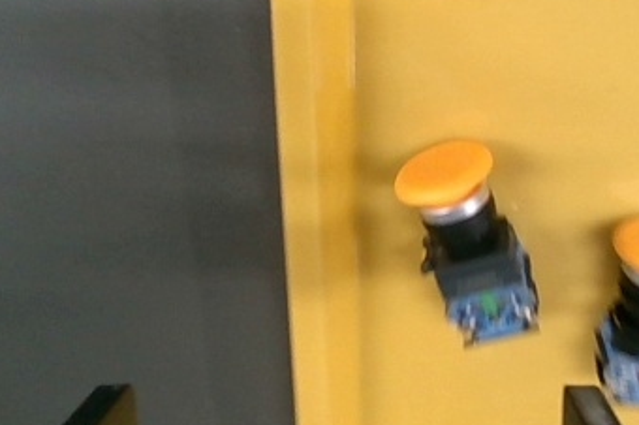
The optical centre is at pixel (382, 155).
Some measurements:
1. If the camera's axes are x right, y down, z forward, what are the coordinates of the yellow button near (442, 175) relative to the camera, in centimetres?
[2.2, 0.8, 27.2]
